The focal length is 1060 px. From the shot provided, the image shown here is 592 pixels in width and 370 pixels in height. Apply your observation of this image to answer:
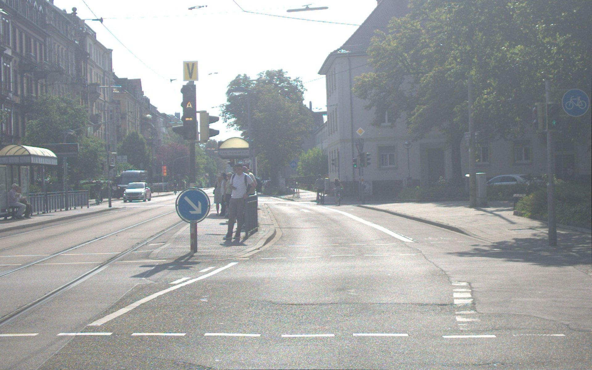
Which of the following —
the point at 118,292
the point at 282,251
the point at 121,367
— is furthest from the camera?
the point at 282,251

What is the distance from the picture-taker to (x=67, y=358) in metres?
8.86

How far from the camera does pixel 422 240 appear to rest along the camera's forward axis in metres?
25.6

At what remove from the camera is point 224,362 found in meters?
8.58

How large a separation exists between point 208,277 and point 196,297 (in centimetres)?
295

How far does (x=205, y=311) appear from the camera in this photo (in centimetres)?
1200

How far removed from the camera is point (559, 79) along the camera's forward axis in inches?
1098

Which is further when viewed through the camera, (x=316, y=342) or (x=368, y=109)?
(x=368, y=109)

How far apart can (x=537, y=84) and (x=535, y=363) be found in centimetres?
2123

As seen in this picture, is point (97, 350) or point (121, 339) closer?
point (97, 350)

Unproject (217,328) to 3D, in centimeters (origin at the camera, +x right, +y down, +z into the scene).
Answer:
(-75, 144, 1042)

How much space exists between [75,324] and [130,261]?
8.53 metres

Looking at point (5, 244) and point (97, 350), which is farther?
point (5, 244)

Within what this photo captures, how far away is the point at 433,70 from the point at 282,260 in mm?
50703

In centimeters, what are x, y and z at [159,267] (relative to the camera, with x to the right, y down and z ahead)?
(-229, 146, 1796)

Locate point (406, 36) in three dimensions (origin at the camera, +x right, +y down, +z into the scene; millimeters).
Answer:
(6945, -8904, 65487)

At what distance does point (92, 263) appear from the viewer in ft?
62.4

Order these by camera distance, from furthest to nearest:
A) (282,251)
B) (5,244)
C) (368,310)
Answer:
(5,244)
(282,251)
(368,310)

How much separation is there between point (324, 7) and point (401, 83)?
33.1 meters

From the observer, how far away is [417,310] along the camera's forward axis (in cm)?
1170

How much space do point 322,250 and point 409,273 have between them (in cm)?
594

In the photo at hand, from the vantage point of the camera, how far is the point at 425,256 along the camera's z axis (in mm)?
20015

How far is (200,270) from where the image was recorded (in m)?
17.4
